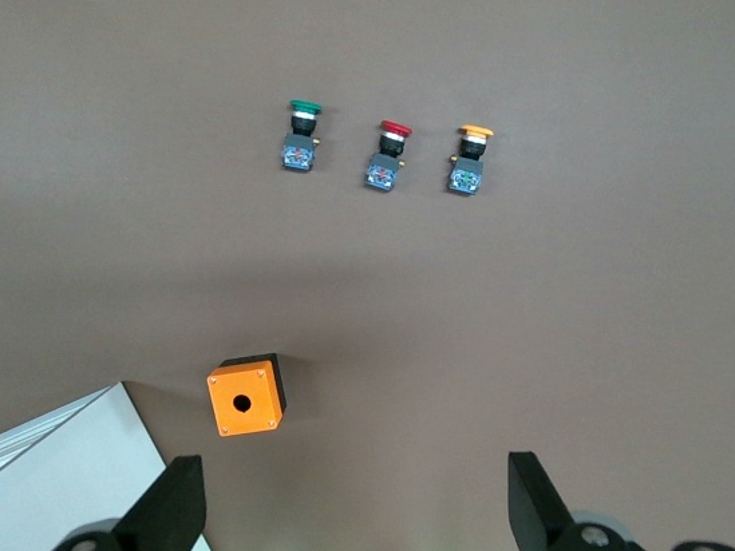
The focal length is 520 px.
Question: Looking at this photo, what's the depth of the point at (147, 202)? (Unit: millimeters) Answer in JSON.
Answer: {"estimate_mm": 660}

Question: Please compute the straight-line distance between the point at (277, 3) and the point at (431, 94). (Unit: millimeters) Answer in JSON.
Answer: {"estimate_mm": 210}

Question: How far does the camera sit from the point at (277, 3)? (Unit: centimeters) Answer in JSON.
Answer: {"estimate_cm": 61.2}

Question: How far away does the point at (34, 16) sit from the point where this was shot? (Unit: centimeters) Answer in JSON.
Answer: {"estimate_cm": 63.0}

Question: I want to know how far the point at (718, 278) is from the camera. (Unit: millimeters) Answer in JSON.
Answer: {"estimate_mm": 636}

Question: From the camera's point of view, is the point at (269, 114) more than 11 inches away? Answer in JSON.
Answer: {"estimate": true}

